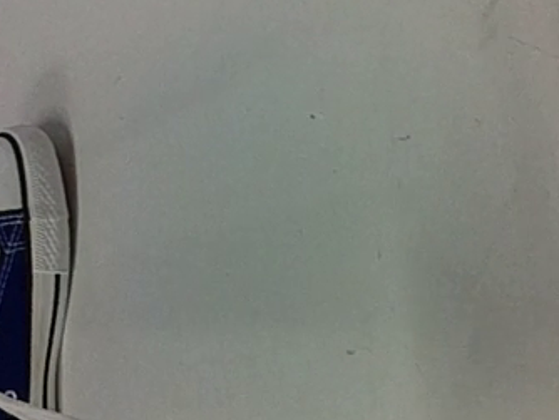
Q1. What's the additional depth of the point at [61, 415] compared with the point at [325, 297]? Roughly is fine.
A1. 90 mm

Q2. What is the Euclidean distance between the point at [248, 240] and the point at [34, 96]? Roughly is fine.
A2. 220 mm

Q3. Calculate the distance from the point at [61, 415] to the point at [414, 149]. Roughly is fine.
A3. 242 mm

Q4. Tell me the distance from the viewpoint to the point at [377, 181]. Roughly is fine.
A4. 202 mm

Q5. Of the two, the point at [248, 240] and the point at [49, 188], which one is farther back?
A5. the point at [49, 188]

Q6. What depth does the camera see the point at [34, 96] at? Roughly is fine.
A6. 363 mm

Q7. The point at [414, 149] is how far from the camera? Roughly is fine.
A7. 195 mm

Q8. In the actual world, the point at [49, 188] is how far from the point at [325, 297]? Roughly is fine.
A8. 172 mm

